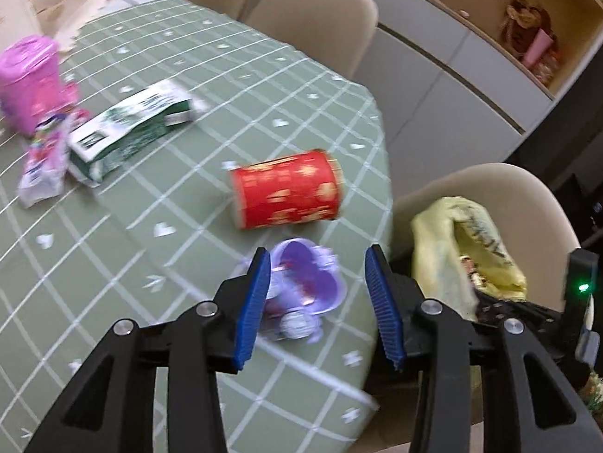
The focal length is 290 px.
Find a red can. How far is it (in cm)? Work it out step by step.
Position in the image: (289, 190)
Edge pixels: (235, 199), (343, 181)
Apparent size = √((343 − 235)² + (199 − 181)²) = 109 px
Real size ≈ 8.9 cm
Depth = focal length × real size ÷ apparent size = 290 × 8.9 ÷ 109 = 23.7 cm
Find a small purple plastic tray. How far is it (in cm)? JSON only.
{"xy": [307, 285], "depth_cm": 22.0}
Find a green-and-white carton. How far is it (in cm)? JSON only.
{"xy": [134, 127], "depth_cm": 22.7}
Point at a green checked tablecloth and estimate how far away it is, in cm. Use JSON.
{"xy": [171, 262], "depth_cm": 20.3}
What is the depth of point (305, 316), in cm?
17.5
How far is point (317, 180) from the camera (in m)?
0.233
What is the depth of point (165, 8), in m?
0.468
